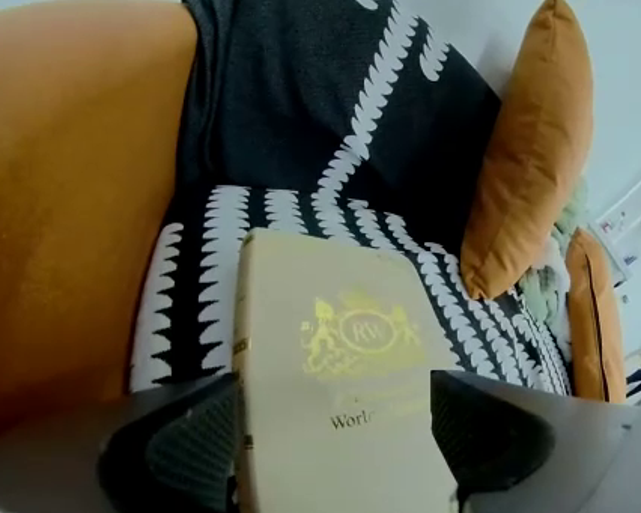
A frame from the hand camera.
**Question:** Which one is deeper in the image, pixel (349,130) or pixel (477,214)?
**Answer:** Pixel (477,214).

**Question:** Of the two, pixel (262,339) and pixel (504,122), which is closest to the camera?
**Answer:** Pixel (262,339).

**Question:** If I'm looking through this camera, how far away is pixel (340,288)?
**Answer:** Roughly 12.2 cm.

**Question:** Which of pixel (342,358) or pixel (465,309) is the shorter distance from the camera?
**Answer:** Pixel (342,358).

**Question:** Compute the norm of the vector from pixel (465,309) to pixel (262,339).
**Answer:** Roughly 28.6 cm.

